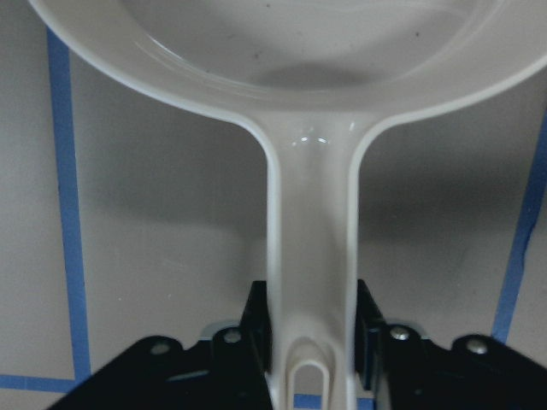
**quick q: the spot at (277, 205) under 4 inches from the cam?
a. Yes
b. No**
b

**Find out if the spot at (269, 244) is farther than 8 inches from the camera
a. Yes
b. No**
b

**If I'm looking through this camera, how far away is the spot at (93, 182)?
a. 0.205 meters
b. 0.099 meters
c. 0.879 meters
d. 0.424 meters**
a

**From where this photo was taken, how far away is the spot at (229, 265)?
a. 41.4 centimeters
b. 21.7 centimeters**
b

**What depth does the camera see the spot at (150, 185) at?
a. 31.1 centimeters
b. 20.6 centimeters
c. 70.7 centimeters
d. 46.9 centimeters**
b

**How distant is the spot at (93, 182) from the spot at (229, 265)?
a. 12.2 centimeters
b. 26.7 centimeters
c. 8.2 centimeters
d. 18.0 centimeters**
c

